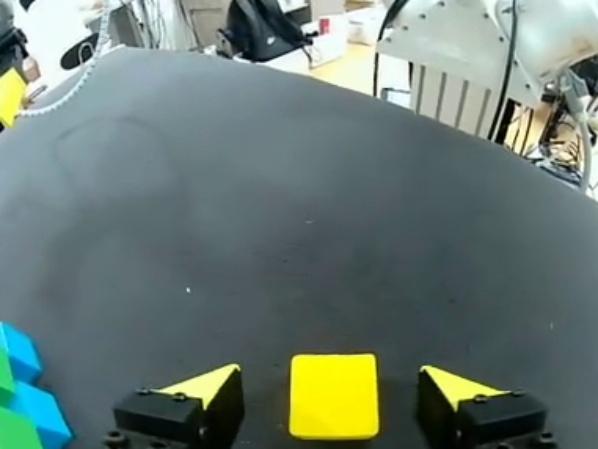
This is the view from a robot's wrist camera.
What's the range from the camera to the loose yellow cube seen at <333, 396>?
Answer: Its depth is about 10.4 cm.
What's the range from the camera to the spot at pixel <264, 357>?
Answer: Its depth is about 14.5 cm.
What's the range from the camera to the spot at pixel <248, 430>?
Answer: Its depth is about 12.3 cm.
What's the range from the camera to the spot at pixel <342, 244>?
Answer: Its depth is about 18.1 cm.
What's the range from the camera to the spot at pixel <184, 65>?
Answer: Its depth is about 39.5 cm.
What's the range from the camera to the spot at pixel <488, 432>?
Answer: Its depth is about 5.6 cm.
